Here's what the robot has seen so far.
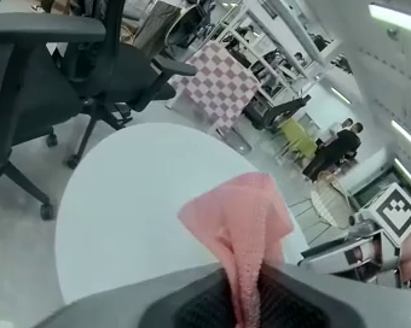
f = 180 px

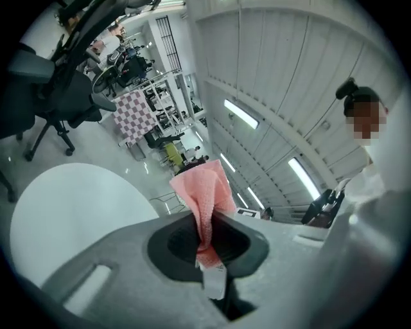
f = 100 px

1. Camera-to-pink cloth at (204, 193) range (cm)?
9.0 centimetres.
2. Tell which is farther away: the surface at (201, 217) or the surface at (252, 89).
The surface at (252, 89).
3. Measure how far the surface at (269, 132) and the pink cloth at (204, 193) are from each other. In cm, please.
265.5 centimetres.
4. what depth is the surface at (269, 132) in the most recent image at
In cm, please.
206.9 centimetres.
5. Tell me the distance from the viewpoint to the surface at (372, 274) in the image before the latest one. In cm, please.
15.5 centimetres.
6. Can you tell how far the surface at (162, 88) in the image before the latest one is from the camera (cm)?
93.1 centimetres.
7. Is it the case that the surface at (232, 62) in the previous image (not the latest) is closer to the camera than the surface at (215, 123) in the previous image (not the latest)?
Yes.
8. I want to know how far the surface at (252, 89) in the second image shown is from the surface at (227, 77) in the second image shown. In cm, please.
84.4 centimetres.
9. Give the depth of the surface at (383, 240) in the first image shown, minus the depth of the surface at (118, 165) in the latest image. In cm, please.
-98.5 centimetres.
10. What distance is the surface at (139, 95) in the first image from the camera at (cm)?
81.4 centimetres.
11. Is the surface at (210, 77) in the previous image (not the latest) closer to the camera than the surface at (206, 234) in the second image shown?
No.
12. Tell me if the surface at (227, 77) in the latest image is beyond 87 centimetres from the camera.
Yes.
